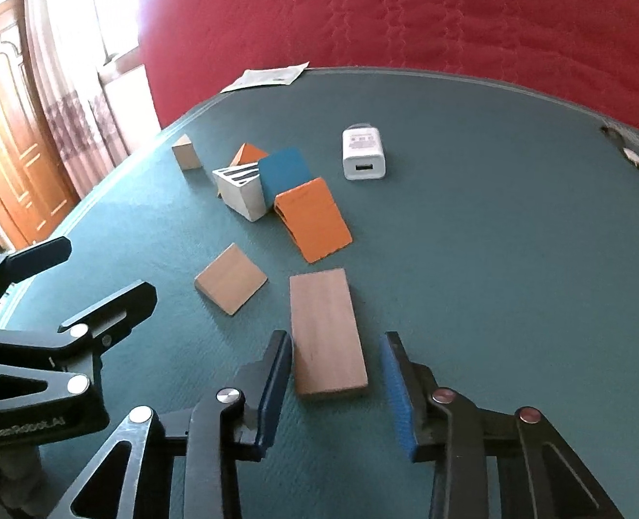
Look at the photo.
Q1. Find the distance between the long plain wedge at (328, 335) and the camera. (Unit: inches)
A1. approx. 4.6 in

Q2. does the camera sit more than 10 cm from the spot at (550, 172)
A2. yes

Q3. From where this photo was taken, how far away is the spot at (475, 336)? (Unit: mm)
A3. approx. 119 mm

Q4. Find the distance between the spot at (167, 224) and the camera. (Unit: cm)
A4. approx. 21.2 cm

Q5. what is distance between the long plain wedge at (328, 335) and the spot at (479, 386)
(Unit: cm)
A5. approx. 6.8 cm

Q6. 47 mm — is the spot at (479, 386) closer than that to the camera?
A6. no

